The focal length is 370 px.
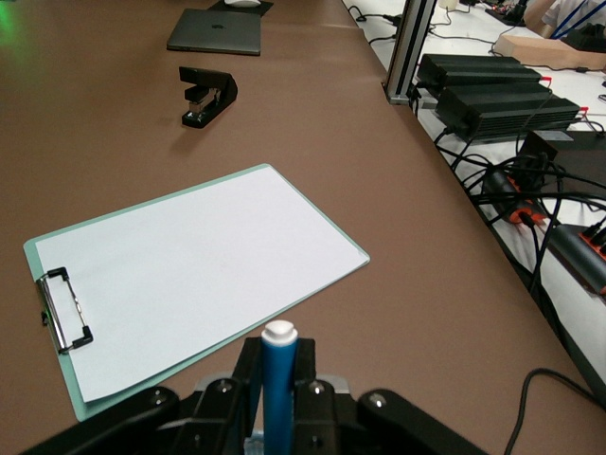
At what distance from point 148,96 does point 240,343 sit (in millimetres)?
523

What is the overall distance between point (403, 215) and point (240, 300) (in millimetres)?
249

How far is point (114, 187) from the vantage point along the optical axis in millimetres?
468

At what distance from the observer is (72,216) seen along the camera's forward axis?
423 millimetres

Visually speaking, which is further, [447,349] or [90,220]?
[90,220]

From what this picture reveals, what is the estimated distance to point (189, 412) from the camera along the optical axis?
4.42 inches

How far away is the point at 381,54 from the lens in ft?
3.160

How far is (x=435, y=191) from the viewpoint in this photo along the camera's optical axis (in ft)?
1.758

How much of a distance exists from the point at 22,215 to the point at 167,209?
159mm

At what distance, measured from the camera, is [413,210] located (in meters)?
0.497

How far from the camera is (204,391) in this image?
0.117m

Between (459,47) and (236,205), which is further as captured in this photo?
(459,47)

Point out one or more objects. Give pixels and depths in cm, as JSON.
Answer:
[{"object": "blue marker", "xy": [277, 380], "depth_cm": 15.0}]

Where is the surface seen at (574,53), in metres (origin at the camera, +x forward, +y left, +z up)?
(1.044, -0.773, 0.505)

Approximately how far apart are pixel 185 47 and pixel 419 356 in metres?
0.814

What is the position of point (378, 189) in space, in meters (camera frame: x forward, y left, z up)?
(0.525, -0.104, 0.057)

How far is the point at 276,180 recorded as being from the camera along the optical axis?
512 millimetres
